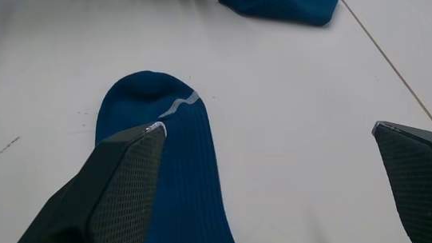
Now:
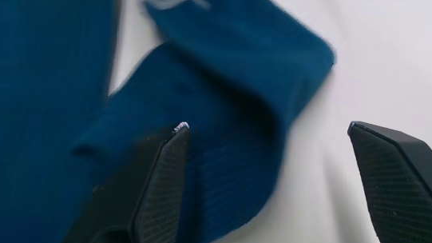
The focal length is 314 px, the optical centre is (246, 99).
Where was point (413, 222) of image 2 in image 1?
on the gripper
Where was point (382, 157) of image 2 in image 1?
on the gripper
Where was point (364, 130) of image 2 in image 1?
on the gripper
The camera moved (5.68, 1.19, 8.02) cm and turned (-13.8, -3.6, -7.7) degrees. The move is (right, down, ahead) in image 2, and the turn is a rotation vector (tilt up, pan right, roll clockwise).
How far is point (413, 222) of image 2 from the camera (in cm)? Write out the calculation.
In image 1: it moves with the camera, so can't triangulate
Estimated depth ≈ 6.8 cm
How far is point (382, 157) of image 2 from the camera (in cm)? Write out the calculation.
In image 1: it moves with the camera, so can't triangulate
Estimated depth ≈ 8.2 cm
